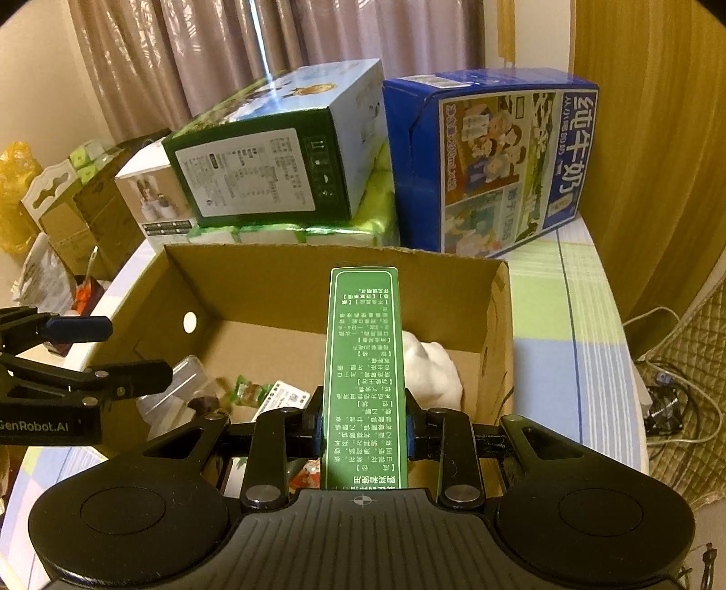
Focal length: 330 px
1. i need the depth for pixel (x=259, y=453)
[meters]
Estimated at 0.071 meters.
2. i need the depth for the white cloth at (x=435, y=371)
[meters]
Estimated at 0.290 meters.
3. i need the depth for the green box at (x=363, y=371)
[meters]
Estimated at 0.115 meters.
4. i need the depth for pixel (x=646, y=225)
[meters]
Estimated at 0.463 meters.
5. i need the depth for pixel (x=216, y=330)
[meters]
Estimated at 0.399 meters.
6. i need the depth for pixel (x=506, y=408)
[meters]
Estimated at 0.167 meters.
